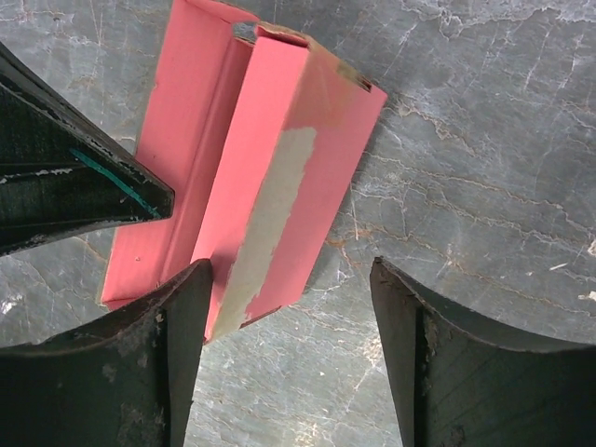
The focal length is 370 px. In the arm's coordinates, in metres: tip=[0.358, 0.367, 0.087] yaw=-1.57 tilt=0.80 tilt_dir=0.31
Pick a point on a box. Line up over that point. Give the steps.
Box: at (257, 129)
Where the gripper would land: (320, 244)
Gap right in the picture: about -0.008 m
Gap up in the picture: about 0.055 m
Picture right, in the arm's axes = (cos(yaw), sin(yaw)) = (cos(-1.57), sin(-1.57)) = (0.001, -1.000)
Picture up, in the arm's axes = (-sin(yaw), cos(yaw)) = (1.000, 0.001)
Move = gap right * picture right + gap up * picture up = -0.008 * (0.001, -1.000) + 0.055 * (1.000, 0.001) = (0.055, 0.008) m
Target = tip + move = (0.358, 0.367) + (0.055, 0.008) = (0.413, 0.375) m
Distance to move = sqrt(0.055^2 + 0.008^2) = 0.056 m
Lined up before the move (within 0.02 m)? 0.056 >= 0.02, so no
